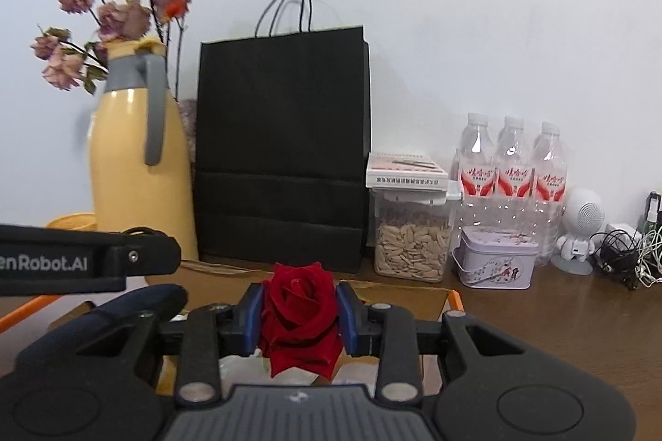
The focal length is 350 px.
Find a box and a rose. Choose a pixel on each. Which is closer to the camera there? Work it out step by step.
Box: pixel (416, 200), depth ≈ 39.6 cm
Rose: pixel (300, 334), depth ≈ 12.3 cm
Comparison: 12.3 < 39.6
Answer: rose
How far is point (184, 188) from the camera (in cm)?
42.7
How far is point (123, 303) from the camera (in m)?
0.204
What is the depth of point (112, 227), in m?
0.387
